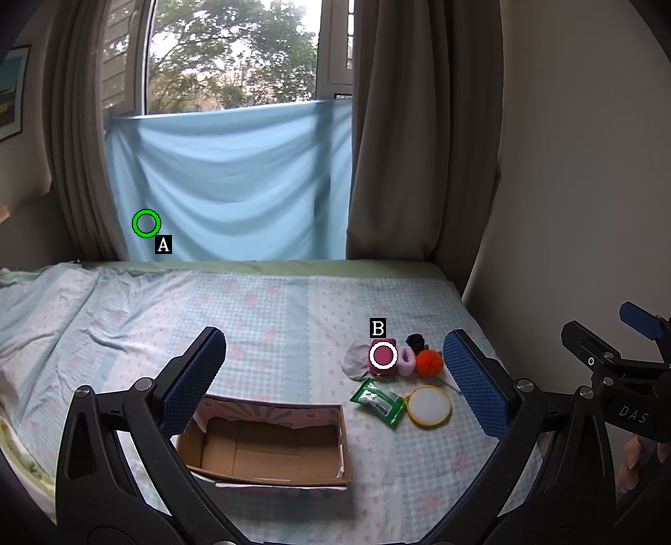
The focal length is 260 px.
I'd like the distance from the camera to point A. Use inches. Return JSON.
{"answer_in": 43.3}
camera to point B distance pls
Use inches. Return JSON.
{"answer_in": 24.0}
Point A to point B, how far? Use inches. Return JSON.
{"answer_in": 51.2}
